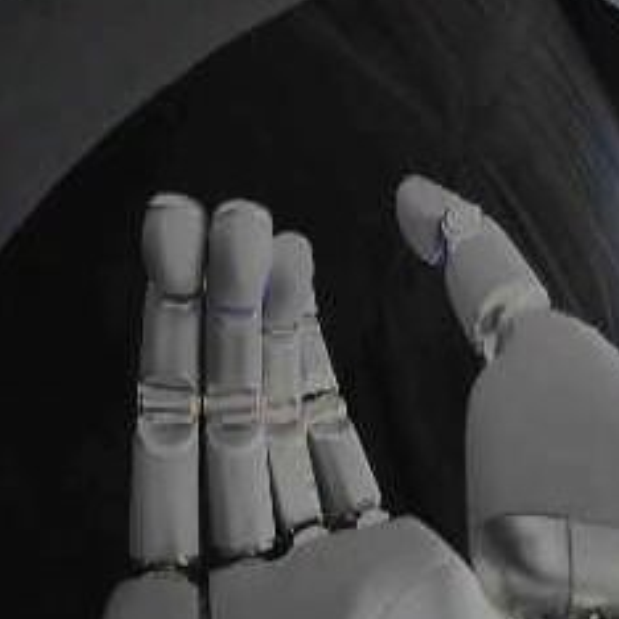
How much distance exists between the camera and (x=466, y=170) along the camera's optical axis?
0.89 m

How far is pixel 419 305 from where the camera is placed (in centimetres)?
72.9

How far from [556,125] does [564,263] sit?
2.083 ft

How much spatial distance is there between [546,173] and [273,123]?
3.547 ft

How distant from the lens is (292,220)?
25.41 inches

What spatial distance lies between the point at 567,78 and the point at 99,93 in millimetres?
2322

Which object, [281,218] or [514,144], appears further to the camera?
[514,144]

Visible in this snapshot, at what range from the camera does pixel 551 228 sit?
1.06m

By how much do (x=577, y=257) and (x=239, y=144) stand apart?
4.171ft

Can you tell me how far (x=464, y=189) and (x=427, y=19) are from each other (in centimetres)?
50.7

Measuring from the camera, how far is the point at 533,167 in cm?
107.9

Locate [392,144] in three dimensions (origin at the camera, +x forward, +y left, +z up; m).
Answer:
(0.786, -0.186, 0.311)

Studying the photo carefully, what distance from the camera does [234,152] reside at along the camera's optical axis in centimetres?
62.5

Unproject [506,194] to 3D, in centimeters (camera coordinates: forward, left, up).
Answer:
(95.6, -59.1, 28.9)

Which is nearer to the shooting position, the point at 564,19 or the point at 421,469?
the point at 421,469

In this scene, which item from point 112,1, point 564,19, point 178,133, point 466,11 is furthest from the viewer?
point 564,19

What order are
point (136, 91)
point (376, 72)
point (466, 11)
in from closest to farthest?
point (136, 91)
point (376, 72)
point (466, 11)

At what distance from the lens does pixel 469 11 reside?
3.669 feet

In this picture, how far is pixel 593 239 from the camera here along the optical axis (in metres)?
1.25

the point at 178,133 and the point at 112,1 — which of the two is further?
the point at 178,133

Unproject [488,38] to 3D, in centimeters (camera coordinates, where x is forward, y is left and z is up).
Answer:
(114.0, -66.3, 87.8)

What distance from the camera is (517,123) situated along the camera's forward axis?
3.582 ft

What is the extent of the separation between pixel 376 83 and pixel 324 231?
37.4 centimetres
